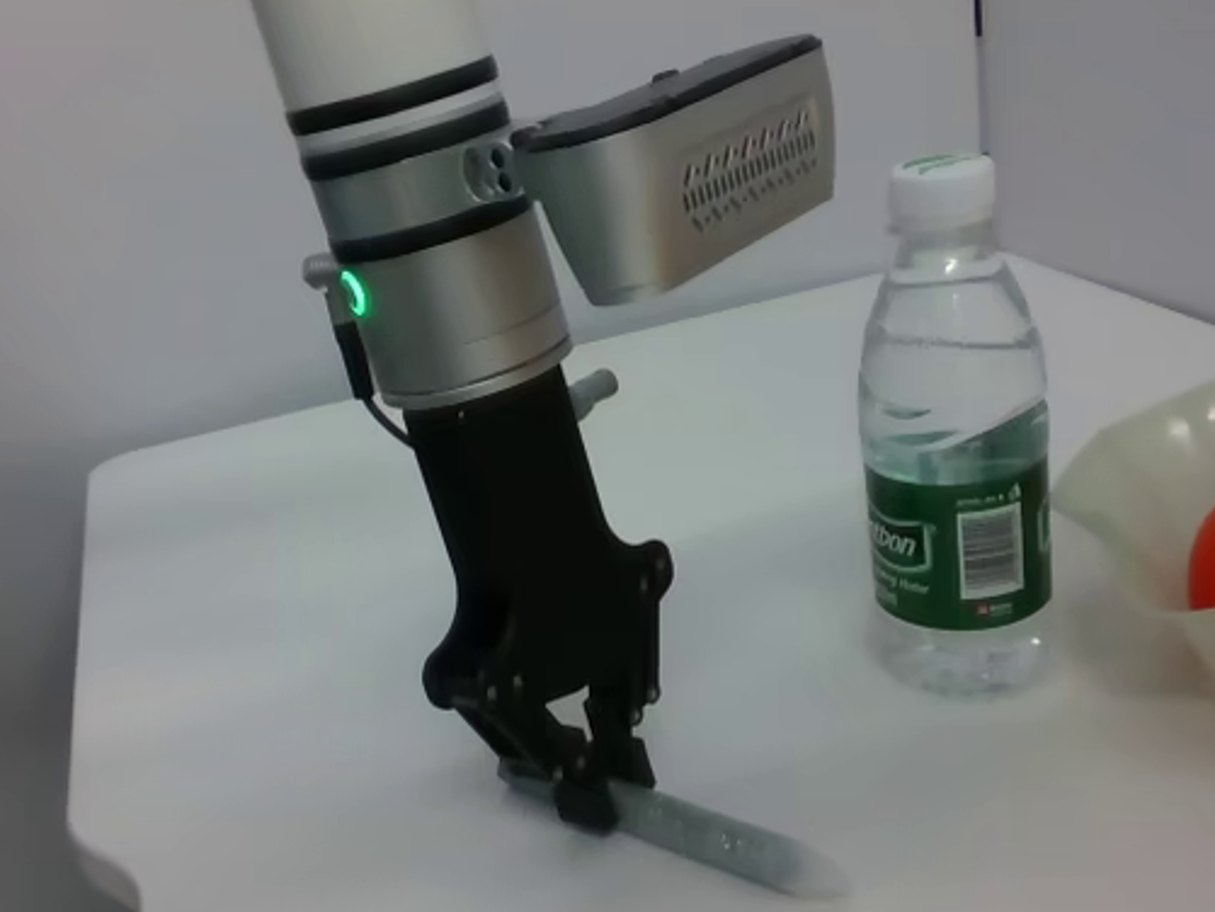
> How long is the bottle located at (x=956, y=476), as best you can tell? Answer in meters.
0.177m
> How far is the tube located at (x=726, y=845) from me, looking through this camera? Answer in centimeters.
43.4cm
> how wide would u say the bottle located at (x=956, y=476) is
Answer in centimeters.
5.9cm
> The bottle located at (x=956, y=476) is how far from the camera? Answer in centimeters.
46.5cm
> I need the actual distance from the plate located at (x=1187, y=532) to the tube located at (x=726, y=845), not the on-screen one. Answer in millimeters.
220mm
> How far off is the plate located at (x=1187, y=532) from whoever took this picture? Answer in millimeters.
533mm
